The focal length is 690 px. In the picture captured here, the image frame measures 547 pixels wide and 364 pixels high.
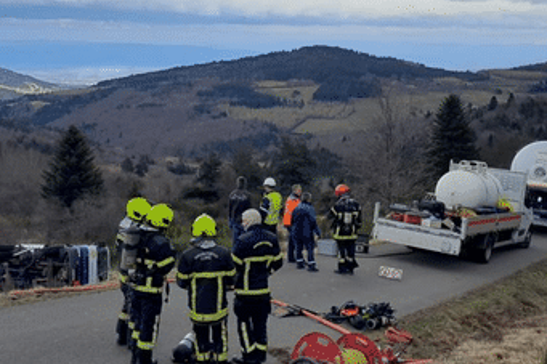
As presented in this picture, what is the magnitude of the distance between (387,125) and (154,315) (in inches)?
1132

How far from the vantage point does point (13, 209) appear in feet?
182

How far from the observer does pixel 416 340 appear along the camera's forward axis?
10.2m

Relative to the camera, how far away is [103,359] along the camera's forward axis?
8.42 meters

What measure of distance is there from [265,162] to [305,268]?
60953mm

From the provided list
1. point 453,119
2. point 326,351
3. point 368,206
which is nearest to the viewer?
point 326,351

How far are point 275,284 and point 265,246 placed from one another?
4599mm

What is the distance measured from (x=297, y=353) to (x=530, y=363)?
2595 mm

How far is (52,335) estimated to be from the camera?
919cm

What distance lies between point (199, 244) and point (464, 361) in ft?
11.1

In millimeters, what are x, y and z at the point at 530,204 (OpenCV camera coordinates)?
(7839, 683, 21521)

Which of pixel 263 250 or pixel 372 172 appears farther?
pixel 372 172

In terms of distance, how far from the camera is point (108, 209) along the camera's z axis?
44.0 meters

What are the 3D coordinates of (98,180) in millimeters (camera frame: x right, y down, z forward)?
(-12397, -110, 48455)

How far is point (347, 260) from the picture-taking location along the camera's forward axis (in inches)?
550

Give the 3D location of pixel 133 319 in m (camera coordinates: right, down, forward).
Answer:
(-1.69, 1.67, 8.33)

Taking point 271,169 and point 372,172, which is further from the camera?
point 271,169

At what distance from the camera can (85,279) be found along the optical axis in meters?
14.4

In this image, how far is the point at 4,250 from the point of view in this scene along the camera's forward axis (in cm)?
1475

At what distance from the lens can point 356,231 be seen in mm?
13726

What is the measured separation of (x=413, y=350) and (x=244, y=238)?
3129mm

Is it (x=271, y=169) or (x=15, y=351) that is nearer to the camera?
(x=15, y=351)

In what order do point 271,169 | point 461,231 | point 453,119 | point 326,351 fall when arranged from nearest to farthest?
point 326,351, point 461,231, point 453,119, point 271,169
